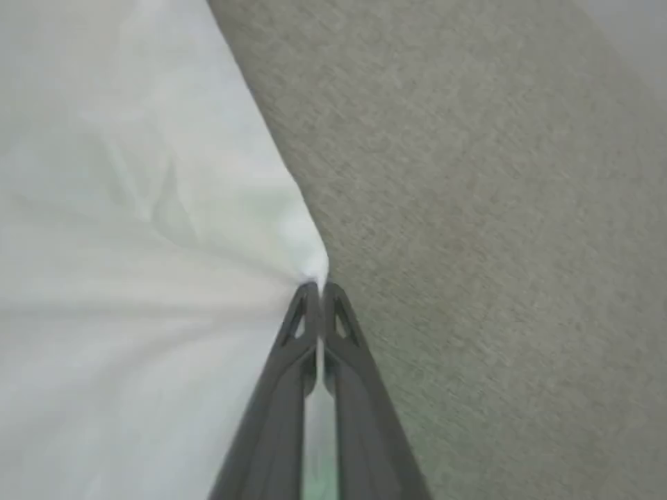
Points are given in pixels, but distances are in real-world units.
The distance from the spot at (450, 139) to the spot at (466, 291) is 61 mm.
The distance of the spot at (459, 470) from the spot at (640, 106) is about 217 mm.
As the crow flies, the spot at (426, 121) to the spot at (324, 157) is 47 mm.
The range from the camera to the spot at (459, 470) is 132 mm.
